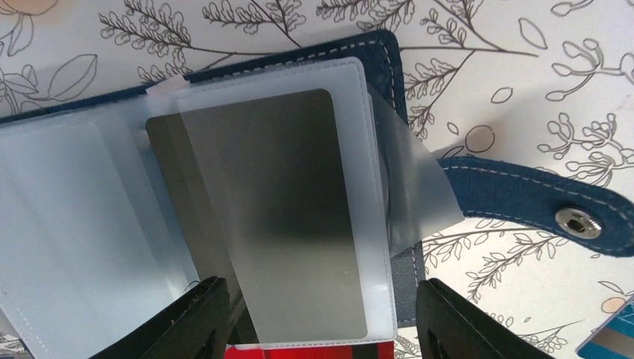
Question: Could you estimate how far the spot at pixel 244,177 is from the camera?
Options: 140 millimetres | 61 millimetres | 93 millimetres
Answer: 93 millimetres

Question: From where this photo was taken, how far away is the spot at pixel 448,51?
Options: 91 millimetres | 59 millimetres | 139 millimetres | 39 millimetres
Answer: 91 millimetres

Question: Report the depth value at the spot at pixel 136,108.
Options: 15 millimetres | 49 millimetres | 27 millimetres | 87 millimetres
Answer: 87 millimetres

